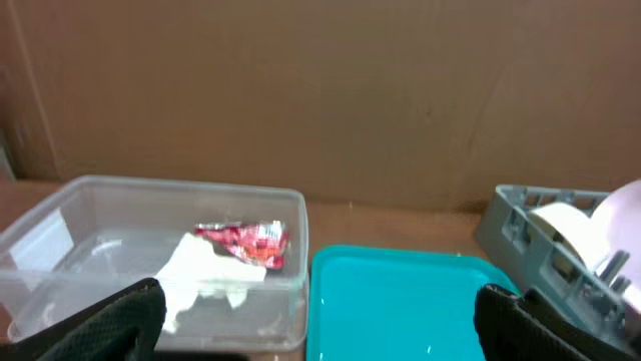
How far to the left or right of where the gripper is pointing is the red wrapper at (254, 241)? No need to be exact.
4 inches to the left
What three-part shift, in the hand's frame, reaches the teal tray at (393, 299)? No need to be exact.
4 inches to the right / 11 inches down / 10 inches forward
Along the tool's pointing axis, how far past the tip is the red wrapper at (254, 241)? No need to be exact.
around 13 inches
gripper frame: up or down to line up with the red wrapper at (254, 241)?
down
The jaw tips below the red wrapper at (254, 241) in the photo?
yes
